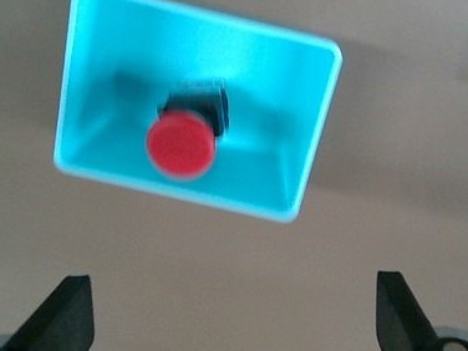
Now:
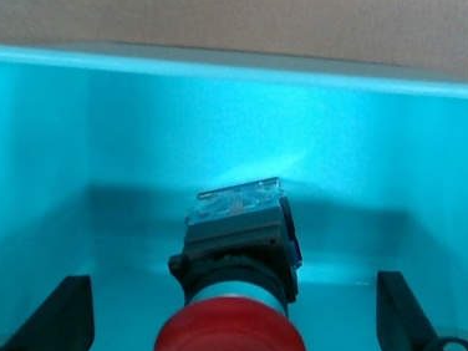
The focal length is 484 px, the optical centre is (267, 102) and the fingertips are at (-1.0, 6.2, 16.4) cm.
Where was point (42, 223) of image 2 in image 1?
[92, 87]
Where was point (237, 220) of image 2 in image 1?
[196, 94]
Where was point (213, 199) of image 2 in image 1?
[184, 86]
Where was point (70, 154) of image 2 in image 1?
[110, 49]
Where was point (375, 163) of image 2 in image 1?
[277, 82]
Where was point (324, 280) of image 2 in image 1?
[241, 148]
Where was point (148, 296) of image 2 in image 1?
[141, 136]
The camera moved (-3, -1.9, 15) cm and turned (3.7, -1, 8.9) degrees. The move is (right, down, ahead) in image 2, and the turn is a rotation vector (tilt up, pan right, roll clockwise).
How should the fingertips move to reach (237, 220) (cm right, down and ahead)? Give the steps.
Same point in image 1: (196, 94)
Lens distortion: small
Corrected for the turn = (196, 94) rotated by (-3.7, 1, -8.9) degrees = (207, 136)
Shift in y = 136 - 220 = -84 px
Pixels from centre = 136 - 102 = 34 px
Depth = (focal length · move down - pixels from centre · move ahead) / shift = (484 · (-1.9) - 34 · 15) / (-84) = (-919.6 - 510) / (-84) = -1429.6 / (-84) = 17.0 cm
Right of the camera = (x - centre x) · depth / focal length = (237 - 267) · 17.0 / 484 = -1.1 cm
Down from the camera = (y - centre y) · depth / focal length = (220 - 102) · 17.0 / 484 = 4.1 cm
Offset = (right, down, depth) - fingertips = (-1.1, 4.1, 17.0) - (-1.0, 6.2, 16.4) = (-0.1, -2.1, 0.6) cm
Between the fingers? no
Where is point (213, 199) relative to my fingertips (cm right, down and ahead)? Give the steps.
Same point in image 1: (184, 86)
Lens distortion: small
Corrected for the turn = (184, 86) rotated by (-3.7, 1, -8.9) degrees = (194, 129)
Shift in y = 129 - 199 = -70 px
Pixels from centre = 129 - 102 = 27 px
Depth = (focal length · move down - pixels from centre · move ahead) / shift = (484 · (-1.9) - 27 · 15) / (-70) = (-919.6 - 405) / (-70) = -1324.6 / (-70) = 18.9 cm
Right of the camera = (x - centre x) · depth / focal length = (213 - 267) · 18.9 / 484 = -2.1 cm
Down from the camera = (y - centre y) · depth / focal length = (199 - 102) · 18.9 / 484 = 3.8 cm
Offset = (right, down, depth) - fingertips = (-2.1, 3.8, 18.9) - (-1.0, 6.2, 16.4) = (-1.1, -2.4, 2.5) cm
Between the fingers? no
